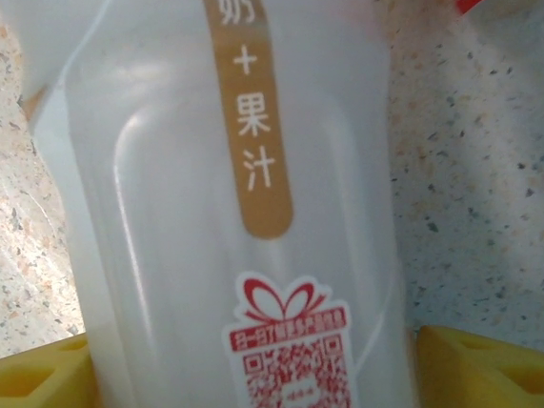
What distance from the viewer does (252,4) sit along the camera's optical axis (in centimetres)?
5.8

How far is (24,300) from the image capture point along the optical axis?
11.0cm

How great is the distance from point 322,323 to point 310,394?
1.2 cm

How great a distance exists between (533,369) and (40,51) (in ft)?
0.35

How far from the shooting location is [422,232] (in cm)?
11.2

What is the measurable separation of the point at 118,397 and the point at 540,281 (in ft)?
0.40

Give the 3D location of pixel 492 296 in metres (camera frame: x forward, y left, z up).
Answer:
(0.115, -0.068, -0.029)

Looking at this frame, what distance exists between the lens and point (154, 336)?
5.9cm

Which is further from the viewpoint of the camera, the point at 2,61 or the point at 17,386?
the point at 2,61

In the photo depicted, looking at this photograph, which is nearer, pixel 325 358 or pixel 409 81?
pixel 325 358

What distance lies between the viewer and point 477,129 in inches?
4.34

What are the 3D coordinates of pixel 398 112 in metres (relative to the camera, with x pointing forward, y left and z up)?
(0.109, -0.037, 0.026)

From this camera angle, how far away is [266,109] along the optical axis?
5.8 cm

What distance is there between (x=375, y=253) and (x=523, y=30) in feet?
0.30

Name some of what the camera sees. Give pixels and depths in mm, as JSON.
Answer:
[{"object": "milky bottle", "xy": [201, 214], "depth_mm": 58}]

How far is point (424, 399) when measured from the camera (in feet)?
0.29

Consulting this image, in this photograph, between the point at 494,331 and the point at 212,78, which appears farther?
the point at 494,331

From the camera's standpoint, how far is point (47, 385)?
62 mm
